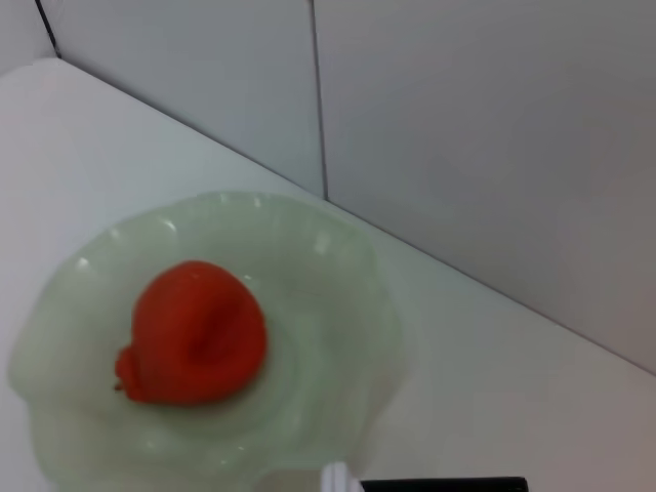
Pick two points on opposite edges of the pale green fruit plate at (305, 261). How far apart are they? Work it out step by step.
Physical size: about 23.6 cm
Edge pixels: (28, 407), (386, 289)
Apparent size = sqrt((386 - 28)^2 + (407 - 289)^2) = 377 px
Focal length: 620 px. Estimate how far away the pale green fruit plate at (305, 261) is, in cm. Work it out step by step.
Depth = focal length * physical size / apparent size = 620 * 23.6 / 377 = 38.8 cm
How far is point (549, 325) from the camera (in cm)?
40.6
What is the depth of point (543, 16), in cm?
28.8
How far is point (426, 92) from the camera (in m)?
0.36
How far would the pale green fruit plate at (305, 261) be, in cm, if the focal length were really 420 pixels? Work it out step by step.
Depth = focal length * physical size / apparent size = 420 * 23.6 / 377 = 26.3 cm
